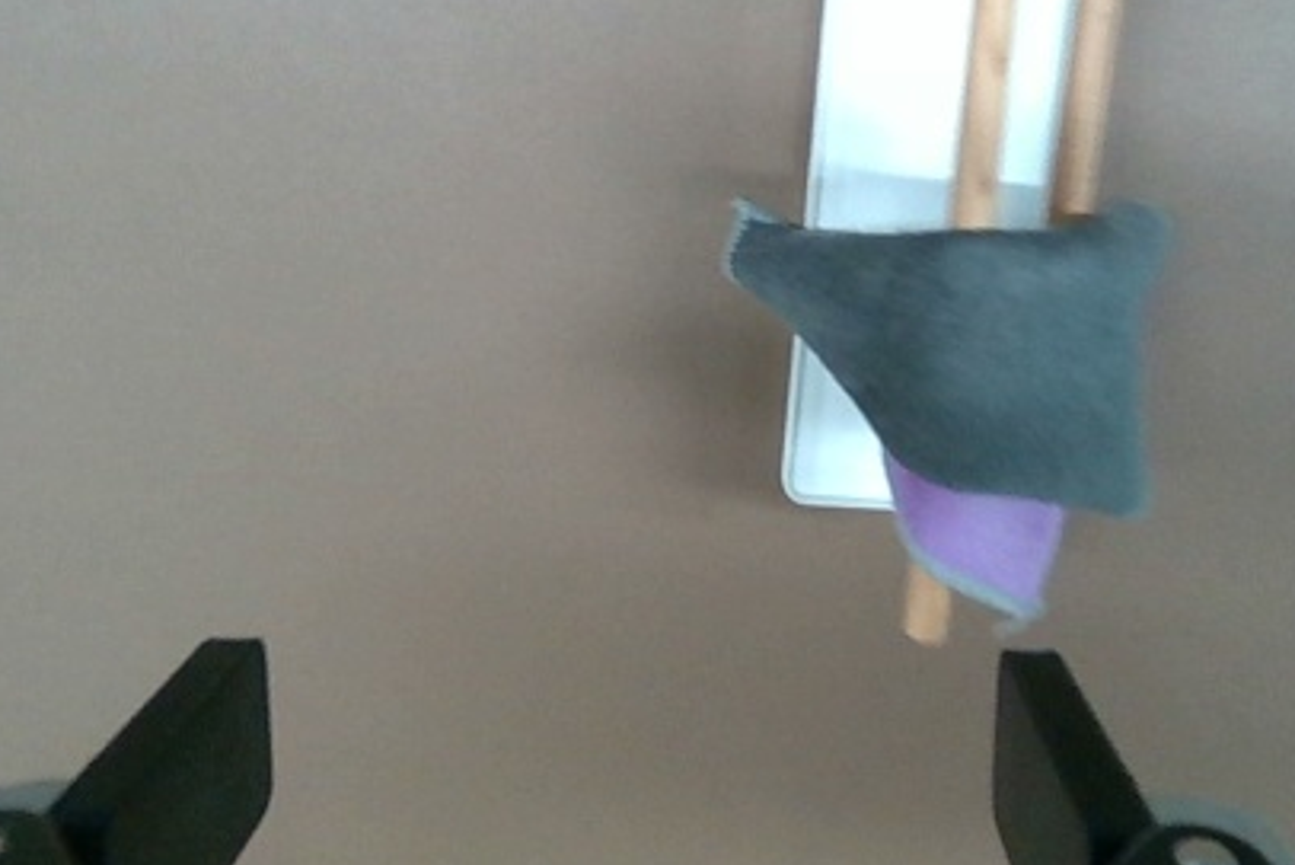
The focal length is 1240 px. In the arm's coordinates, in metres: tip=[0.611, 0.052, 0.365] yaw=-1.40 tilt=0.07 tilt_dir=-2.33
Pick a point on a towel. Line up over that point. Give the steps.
Towel: pixel (996, 352)
Spot straight below the gripper: (655, 277)
Offset right in the image ≈ 0.110 m
Offset up in the image ≈ -0.004 m
Image right, in the arm's axes = (cos(yaw), sin(yaw)) = (cos(-1.40), sin(-1.40)) = (0.170, -0.985)
Image up, in the arm's axes = (-sin(yaw), cos(yaw)) = (0.985, 0.170)
Move = offset right · image right + offset up · image up = 0.110 · (0.170, -0.985) + (-0.004) · (0.985, 0.170) = (0.015, -0.109) m
New position = tip + move = (0.611, 0.052) + (0.015, -0.109) = (0.626, -0.057) m
Distance to move = √(0.015² + (-0.109)²) = 0.110 m
Lined up before the move (within 0.02 m)? 0.110 ≥ 0.02, so no
